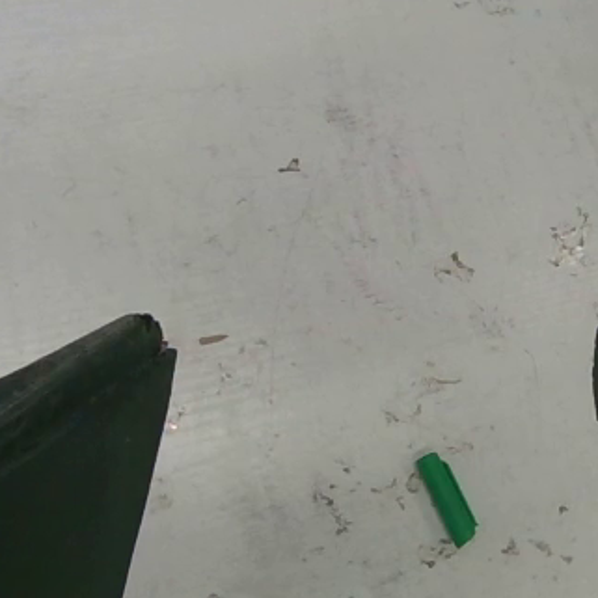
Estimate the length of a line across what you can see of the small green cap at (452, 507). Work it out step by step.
True span ~ 4.4 cm
Edges: (425, 453), (469, 541)
Apparent span = sqrt((469 - 425)**2 + (541 - 453)**2) = 98 px
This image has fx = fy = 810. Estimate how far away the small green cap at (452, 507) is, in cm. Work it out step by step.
Depth = focal length * true span / apparent span = 810 * 4.4 / 98 = 36.4 cm
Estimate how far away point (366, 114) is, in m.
0.416
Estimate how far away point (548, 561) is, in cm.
37.8
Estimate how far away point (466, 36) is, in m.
0.448
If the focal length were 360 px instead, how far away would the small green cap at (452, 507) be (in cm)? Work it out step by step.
Depth = focal length * true span / apparent span = 360 * 4.4 / 98 = 16.2 cm
